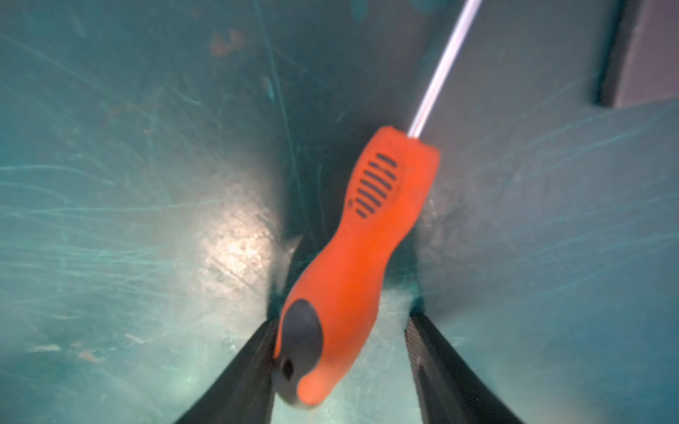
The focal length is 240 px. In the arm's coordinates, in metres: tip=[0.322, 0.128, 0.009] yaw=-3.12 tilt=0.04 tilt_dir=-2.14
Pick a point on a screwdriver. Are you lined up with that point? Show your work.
Screwdriver: pixel (329, 315)
Spot straight below the gripper: (351, 328)
Error right in the picture ~ -0.008 m
Error up in the picture ~ 0.035 m
Picture right, in the arm's axes = (cos(yaw), sin(yaw)) = (cos(-3.12), sin(-3.12)) = (-1.000, -0.022)
Picture up, in the arm's axes = (-sin(yaw), cos(yaw)) = (0.022, -1.000)
Move = error right * picture right + error up * picture up = -0.008 * (-1.000, -0.022) + 0.035 * (0.022, -1.000) = (0.009, -0.035) m
Goal = tip + move = (0.322, 0.128) + (0.009, -0.035) = (0.331, 0.093) m
Length of the move = sqrt(0.009**2 + (-0.035)**2) = 0.036 m
Lined up (within 0.02 m)? 0.036 >= 0.02, so no
